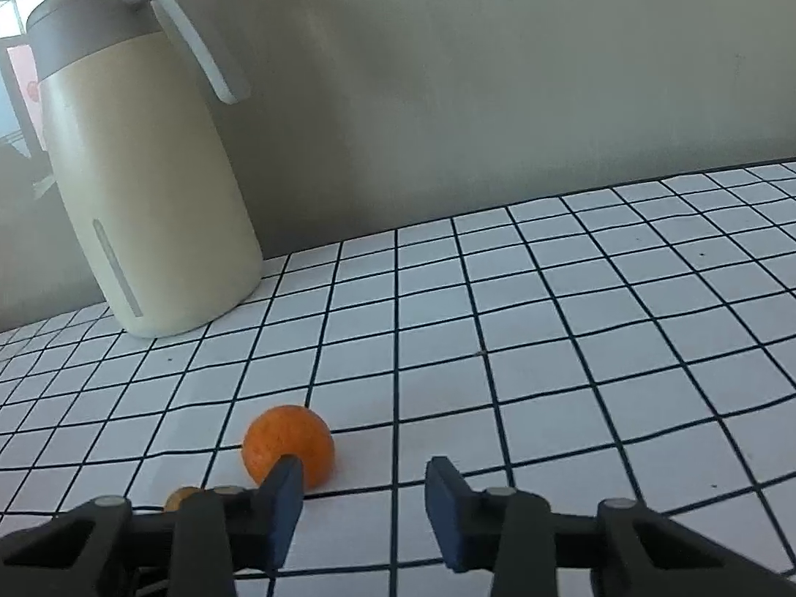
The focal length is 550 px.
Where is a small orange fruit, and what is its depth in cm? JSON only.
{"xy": [282, 431], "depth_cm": 21.9}
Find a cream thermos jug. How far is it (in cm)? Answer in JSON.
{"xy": [148, 184], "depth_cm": 34.1}
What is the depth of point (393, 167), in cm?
45.9
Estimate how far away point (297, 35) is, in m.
0.403
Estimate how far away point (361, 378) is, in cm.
29.2
